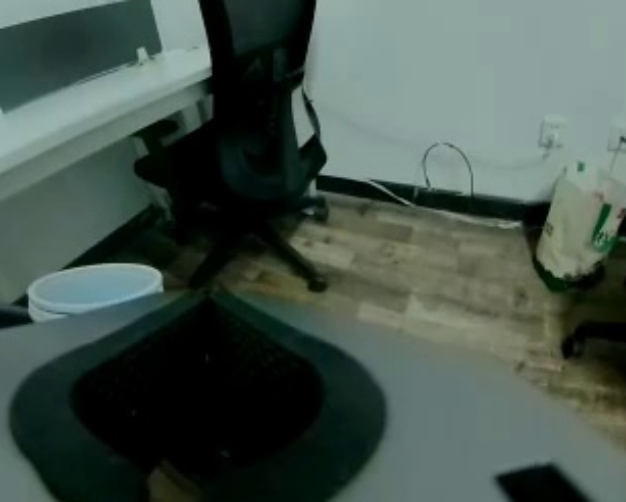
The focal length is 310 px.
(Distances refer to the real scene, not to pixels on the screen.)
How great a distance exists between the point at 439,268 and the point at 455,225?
247 millimetres

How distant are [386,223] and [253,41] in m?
0.91

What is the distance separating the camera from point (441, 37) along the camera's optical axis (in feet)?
2.88

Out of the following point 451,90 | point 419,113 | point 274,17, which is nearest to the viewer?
point 274,17

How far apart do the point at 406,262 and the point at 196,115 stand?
3.591 feet

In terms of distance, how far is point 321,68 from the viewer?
1069mm

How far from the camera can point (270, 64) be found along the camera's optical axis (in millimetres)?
719

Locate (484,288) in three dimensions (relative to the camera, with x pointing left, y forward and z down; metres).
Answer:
(-0.551, 1.049, 0.141)

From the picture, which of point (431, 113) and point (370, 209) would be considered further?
point (370, 209)

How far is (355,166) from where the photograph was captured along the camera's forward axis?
1341 millimetres

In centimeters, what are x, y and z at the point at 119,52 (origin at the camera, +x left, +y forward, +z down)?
(67.0, 79.3, -68.7)

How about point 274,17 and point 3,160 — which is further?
point 274,17

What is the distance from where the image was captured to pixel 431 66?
95.7 cm

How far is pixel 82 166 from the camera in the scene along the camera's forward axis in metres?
0.95

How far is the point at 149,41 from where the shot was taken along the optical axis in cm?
88.8

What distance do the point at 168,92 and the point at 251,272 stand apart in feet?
2.54

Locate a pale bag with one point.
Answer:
(582, 205)

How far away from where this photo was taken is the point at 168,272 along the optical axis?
1160 mm
